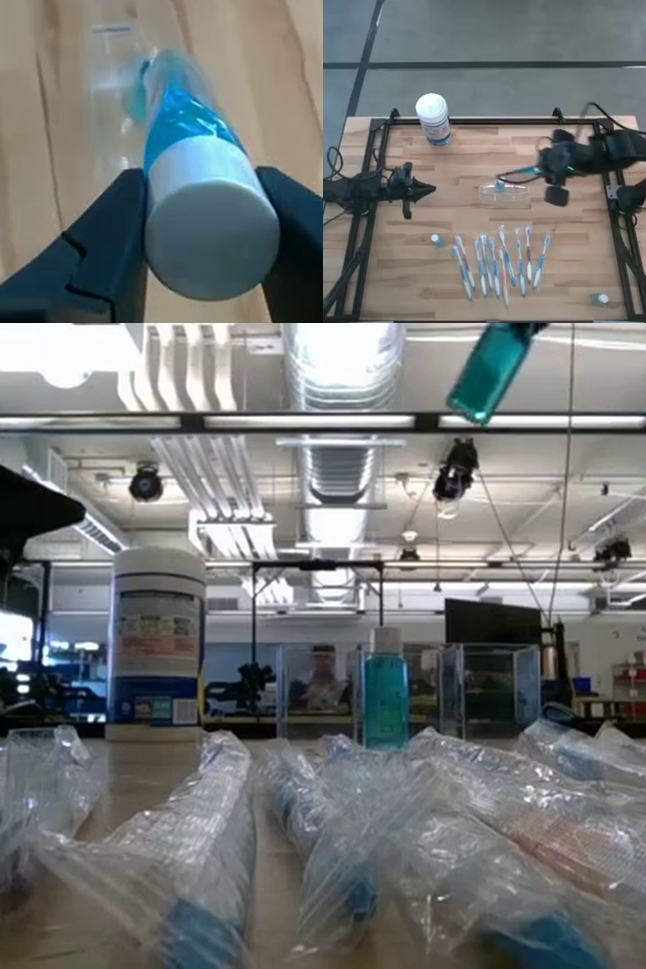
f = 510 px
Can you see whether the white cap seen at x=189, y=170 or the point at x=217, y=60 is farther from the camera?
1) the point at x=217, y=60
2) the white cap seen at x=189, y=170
1)
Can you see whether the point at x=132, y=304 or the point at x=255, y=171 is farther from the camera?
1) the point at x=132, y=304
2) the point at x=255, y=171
2)
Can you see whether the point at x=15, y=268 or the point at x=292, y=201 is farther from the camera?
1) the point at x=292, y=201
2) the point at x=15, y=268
2)
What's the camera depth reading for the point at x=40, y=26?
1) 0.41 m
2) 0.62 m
1)
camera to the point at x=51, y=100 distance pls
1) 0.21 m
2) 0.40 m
2)
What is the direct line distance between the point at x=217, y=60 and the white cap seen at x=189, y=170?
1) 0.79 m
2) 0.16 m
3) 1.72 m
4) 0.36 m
4)
